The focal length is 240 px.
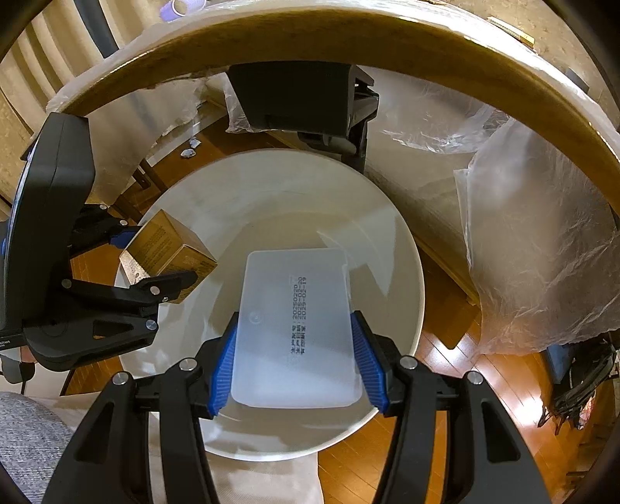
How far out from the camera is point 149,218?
18.3cm

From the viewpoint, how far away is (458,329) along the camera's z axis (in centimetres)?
79.4

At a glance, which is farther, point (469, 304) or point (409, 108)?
point (469, 304)

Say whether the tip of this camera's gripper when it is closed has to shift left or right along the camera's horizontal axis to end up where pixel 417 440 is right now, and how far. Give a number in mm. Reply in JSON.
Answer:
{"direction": "right", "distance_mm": 29}

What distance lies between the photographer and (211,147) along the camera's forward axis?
1.233m

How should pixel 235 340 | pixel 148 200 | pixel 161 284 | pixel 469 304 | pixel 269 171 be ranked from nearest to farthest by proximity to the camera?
pixel 235 340, pixel 161 284, pixel 269 171, pixel 469 304, pixel 148 200

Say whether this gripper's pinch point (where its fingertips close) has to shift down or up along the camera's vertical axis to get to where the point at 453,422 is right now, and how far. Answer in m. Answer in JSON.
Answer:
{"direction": "down", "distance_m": 0.018}

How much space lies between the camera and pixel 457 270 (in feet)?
2.096

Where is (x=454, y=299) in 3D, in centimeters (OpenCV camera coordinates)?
(64.2, 15.8, 83.1)

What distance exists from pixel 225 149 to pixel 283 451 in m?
1.380

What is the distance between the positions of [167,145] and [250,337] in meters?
1.649

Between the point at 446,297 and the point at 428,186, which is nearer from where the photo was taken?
the point at 428,186

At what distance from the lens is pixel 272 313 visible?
0.356 ft

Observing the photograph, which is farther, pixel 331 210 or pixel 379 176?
pixel 379 176

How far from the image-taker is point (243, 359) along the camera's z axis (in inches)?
3.73

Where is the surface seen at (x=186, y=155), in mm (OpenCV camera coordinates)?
(-697, -650, 1250)

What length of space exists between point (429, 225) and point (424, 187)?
11.0 centimetres

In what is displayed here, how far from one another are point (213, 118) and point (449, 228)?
1581mm

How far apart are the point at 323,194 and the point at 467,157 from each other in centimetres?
61.9

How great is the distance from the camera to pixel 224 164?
0.209 meters

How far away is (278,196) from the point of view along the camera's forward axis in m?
0.226

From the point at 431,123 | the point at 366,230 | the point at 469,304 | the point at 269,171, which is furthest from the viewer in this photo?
the point at 469,304

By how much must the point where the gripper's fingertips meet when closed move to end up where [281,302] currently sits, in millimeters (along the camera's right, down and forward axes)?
(-10, -17, -17)

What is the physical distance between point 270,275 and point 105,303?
0.291 ft

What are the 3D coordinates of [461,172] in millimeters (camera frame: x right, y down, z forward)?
(383, -210, 441)

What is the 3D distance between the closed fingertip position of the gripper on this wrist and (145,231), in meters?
0.124

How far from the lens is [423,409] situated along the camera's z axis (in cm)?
5.1
